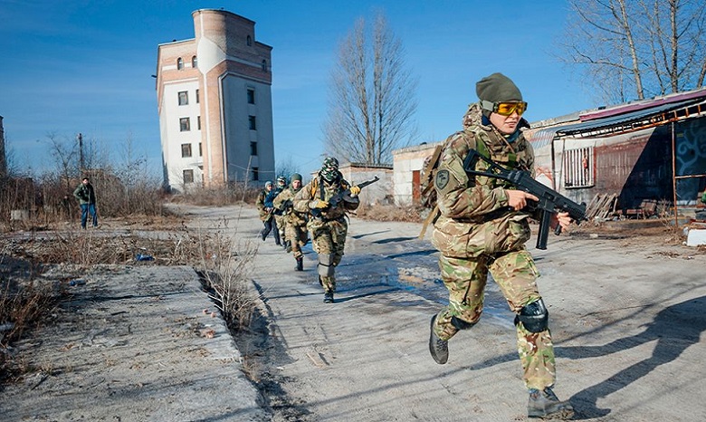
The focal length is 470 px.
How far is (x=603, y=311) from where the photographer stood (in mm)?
4734

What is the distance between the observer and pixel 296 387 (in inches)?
121

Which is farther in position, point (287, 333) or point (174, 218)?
point (174, 218)

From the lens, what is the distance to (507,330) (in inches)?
161

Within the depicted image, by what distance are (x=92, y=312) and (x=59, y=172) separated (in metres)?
18.1

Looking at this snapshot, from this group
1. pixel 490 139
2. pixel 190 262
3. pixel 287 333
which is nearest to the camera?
pixel 490 139

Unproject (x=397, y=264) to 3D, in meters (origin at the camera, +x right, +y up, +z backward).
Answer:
(0.81, -0.98, -8.62)

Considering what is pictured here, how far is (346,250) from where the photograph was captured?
1097 centimetres

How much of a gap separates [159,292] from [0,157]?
14.5 m

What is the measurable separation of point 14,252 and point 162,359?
4791mm

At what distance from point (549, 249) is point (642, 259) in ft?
6.14

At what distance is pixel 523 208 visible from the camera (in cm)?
290

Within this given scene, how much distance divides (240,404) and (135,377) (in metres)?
0.89

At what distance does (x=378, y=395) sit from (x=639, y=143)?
40.0ft

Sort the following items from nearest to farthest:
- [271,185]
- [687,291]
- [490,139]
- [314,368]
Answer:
1. [490,139]
2. [314,368]
3. [687,291]
4. [271,185]

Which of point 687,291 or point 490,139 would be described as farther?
point 687,291

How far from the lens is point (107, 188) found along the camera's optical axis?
20.1 m

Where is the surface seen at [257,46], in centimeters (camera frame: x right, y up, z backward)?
(-931, 1602, -4625)

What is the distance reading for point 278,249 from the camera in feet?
37.3

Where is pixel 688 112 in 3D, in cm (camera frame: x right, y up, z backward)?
(660, 193, -933)

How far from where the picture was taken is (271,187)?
486 inches

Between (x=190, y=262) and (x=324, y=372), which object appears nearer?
(x=324, y=372)

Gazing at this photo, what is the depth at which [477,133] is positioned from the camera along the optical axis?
2.91 metres
